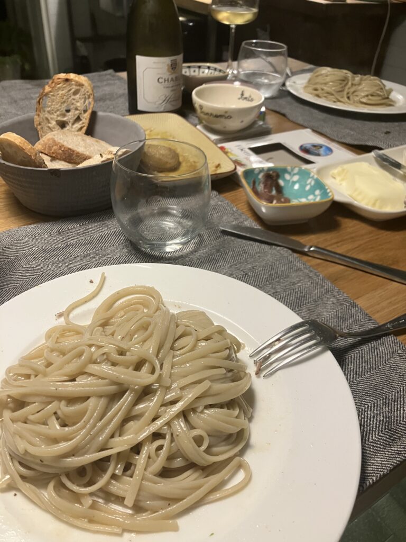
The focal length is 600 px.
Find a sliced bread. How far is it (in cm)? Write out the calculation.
Pixel: (71, 146)
Edges: (35, 144), (109, 148)
Apparent size = √((109 - 35)² + (148 - 144)²) = 74 px
Real size ≈ 7.6 cm
Depth = focal length × real size / apparent size = 600 × 7.6 / 74 = 61.6 cm
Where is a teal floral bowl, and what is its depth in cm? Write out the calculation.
Pixel: (285, 194)
Edges: (243, 186), (332, 200)
Apparent size = √((332 - 243)² + (200 - 186)²) = 90 px
Real size ≈ 9.3 cm
Depth = focal length × real size / apparent size = 600 × 9.3 / 90 = 62.0 cm
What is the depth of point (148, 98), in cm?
75.7
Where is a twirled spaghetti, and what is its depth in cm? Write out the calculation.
Pixel: (348, 88)
Edges: (307, 80), (394, 102)
Apparent size = √((394 - 307)² + (102 - 80)²) = 90 px
Real size ≈ 13.1 cm
Depth = focal length × real size / apparent size = 600 × 13.1 / 90 = 87.3 cm
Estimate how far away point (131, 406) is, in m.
0.41
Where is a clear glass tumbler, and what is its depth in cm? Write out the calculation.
Pixel: (160, 193)
Edges: (155, 138), (166, 251)
Apparent size = √((166 - 155)² + (251 - 138)²) = 114 px
Real size ≈ 10.5 cm
Depth = focal length × real size / apparent size = 600 × 10.5 / 114 = 55.3 cm
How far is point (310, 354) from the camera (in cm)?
43.9
